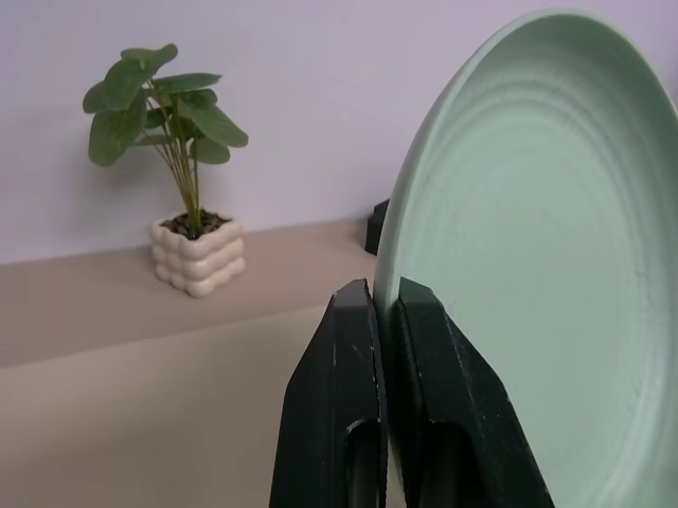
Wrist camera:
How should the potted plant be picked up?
Grip it by the pot rather than by the leaves or stems, and keep it upright.
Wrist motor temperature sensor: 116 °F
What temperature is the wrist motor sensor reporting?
116 °F
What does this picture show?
A black two-fingered gripper holds a pale green plate by its rim, with a leafy plant in a bumpy white pot on a ledge behind it.
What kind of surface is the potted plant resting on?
It is on a plain beige ledge against a pale wall.
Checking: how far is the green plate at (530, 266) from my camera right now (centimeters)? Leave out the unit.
14.2
